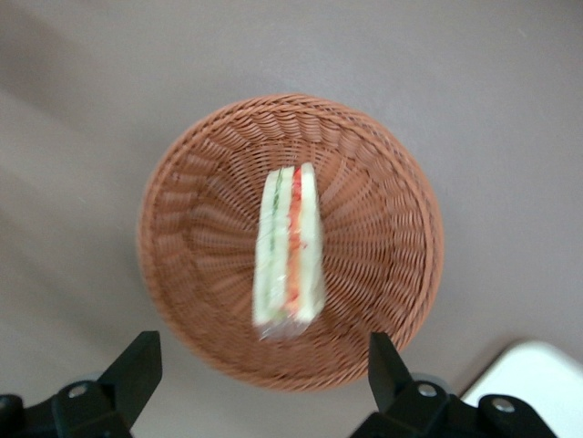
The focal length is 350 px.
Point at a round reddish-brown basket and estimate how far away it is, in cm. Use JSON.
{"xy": [383, 234], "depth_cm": 36.5}
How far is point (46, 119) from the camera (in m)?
0.388
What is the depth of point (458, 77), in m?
0.338
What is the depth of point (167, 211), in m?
0.358
